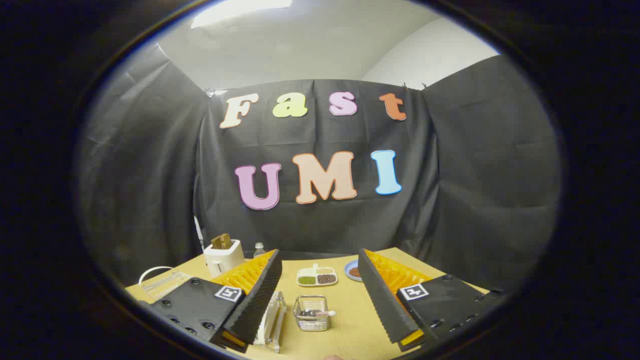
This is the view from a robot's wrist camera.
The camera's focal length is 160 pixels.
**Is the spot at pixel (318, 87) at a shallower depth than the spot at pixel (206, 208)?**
Nope.

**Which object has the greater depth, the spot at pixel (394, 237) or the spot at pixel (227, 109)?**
spot at pixel (227, 109)

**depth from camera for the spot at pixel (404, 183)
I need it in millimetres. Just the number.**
949

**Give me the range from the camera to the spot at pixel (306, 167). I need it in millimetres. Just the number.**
959

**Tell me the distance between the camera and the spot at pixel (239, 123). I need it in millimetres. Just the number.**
1007

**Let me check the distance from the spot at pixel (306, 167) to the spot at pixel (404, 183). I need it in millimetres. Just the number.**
623

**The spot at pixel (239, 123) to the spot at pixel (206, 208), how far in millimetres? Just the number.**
712

